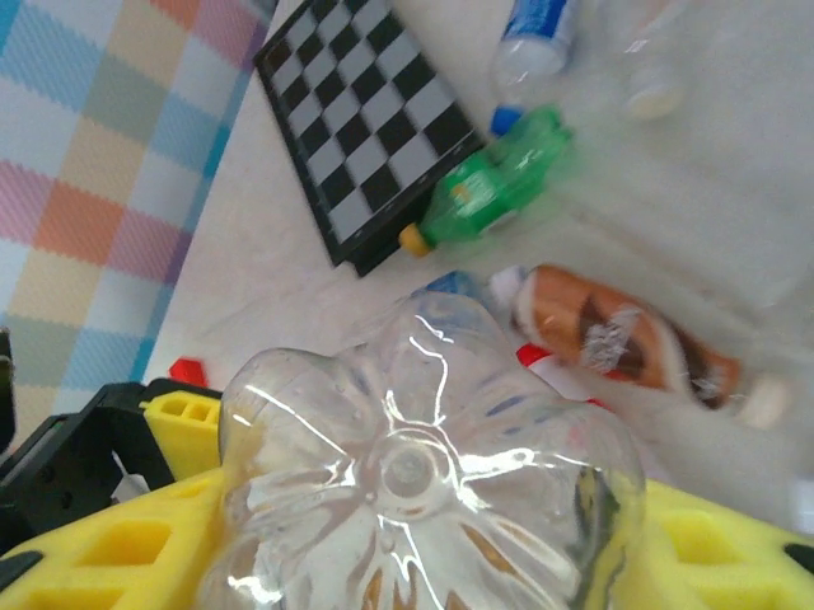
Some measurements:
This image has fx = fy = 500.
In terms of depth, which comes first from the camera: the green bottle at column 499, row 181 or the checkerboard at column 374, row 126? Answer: The green bottle.
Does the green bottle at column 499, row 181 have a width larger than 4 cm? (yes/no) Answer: Yes.
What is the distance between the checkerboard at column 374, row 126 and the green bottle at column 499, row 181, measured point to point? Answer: 16.9 cm.
